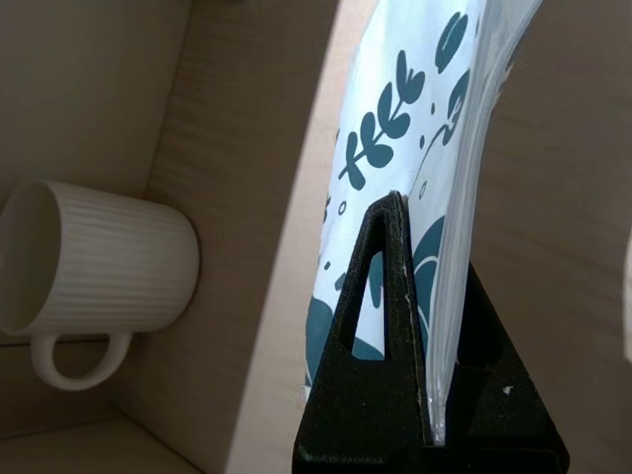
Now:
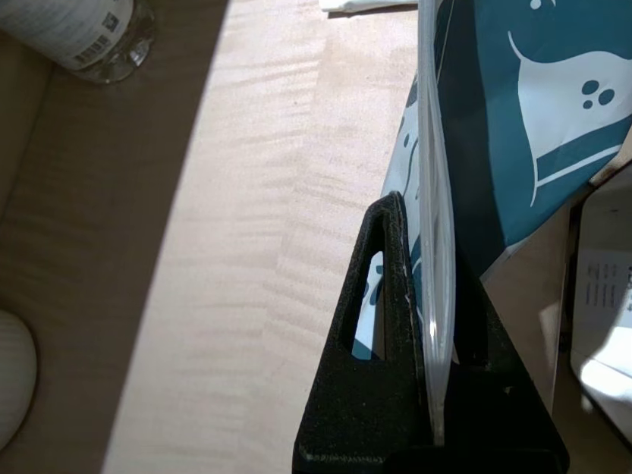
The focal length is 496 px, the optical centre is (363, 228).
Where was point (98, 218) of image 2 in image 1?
[243, 126]
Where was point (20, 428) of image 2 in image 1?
[188, 304]
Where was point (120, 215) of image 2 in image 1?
[263, 123]
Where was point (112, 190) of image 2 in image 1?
[255, 100]
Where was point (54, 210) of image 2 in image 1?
[205, 119]
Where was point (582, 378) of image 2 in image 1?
out of view
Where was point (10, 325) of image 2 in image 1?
[176, 219]
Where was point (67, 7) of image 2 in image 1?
out of view
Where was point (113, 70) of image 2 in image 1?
out of view
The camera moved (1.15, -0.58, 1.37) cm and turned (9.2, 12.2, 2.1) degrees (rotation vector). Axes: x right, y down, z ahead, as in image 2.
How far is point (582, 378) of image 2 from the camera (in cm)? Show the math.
Match in image 1: out of view, so can't triangulate
Depth ≈ 66.9 cm
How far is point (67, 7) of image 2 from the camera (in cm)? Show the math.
Match in image 1: out of view, so can't triangulate
Depth ≈ 27.7 cm
